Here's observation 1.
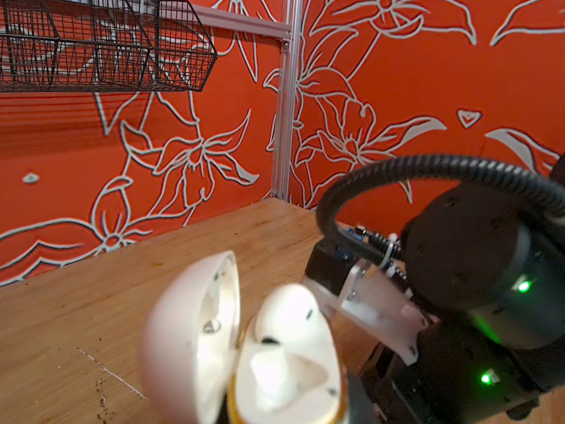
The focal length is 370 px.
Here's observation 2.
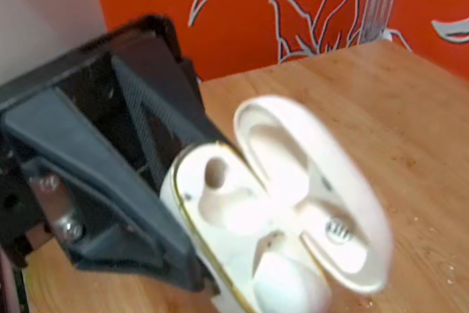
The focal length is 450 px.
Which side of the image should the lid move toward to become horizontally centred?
Left
